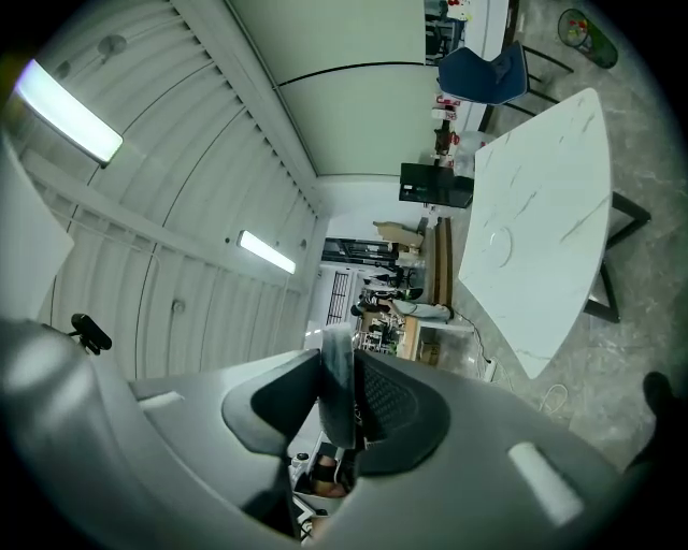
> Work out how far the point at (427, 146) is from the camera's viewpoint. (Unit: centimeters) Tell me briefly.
Estimated at 196 cm.
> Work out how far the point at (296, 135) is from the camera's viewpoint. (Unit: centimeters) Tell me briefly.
Estimated at 212 cm.
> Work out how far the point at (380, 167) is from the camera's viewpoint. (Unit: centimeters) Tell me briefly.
Estimated at 258 cm.
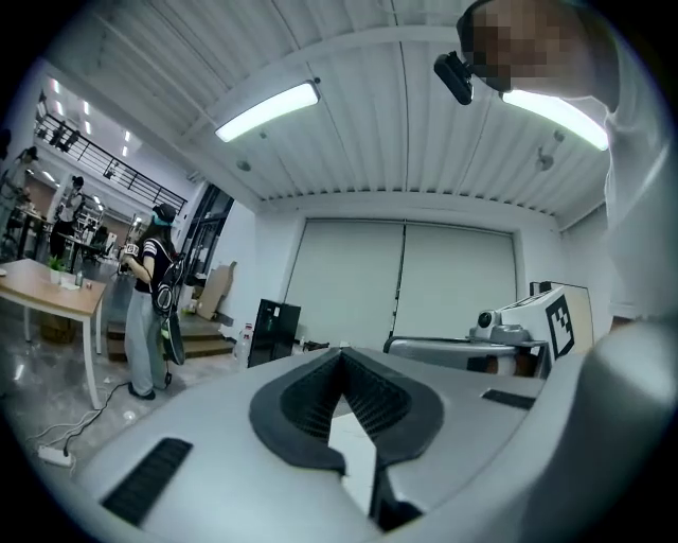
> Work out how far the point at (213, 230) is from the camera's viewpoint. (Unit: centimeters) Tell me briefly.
Estimated at 441 cm.
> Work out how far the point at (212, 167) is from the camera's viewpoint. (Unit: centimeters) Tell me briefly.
Estimated at 201 cm.
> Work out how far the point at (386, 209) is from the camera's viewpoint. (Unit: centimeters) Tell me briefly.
Estimated at 230 cm.
